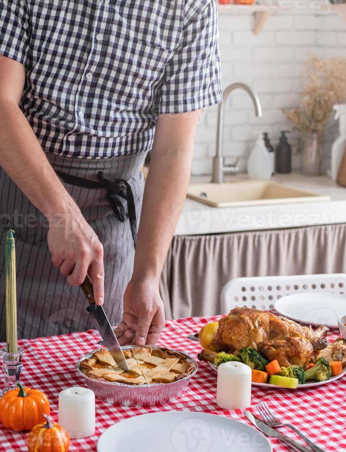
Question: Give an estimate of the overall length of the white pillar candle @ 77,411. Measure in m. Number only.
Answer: 0.09

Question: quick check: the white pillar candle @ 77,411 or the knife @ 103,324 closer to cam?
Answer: white pillar candle

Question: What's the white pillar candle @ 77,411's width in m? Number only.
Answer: 0.06

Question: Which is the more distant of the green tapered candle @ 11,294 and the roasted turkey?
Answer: roasted turkey

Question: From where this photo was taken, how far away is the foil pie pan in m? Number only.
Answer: 1.71

